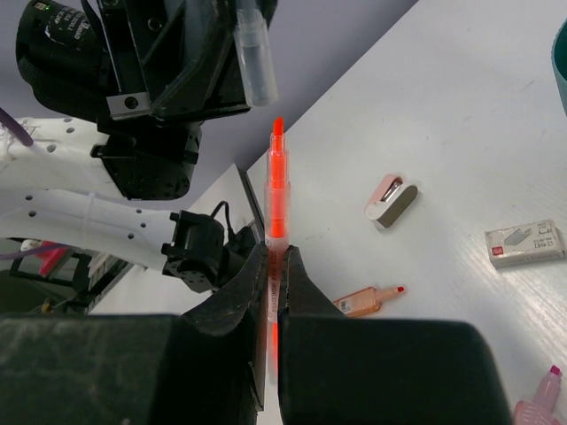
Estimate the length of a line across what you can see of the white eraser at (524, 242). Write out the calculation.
Actual span ≈ 3.2 cm
Opposite edges: (521, 225), (528, 261)
Apparent span = √((528 - 521)² + (261 - 225)²) = 37 px
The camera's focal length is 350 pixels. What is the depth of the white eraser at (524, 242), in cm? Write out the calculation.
Depth = focal length × actual span / apparent span = 350 × 3.2 / 37 = 30.3 cm
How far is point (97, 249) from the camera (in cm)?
40.7
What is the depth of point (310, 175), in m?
0.564
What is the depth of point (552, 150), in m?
0.334
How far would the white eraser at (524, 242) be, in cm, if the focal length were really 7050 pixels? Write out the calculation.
Depth = focal length × actual span / apparent span = 7050 × 3.2 / 37 = 609.7 cm
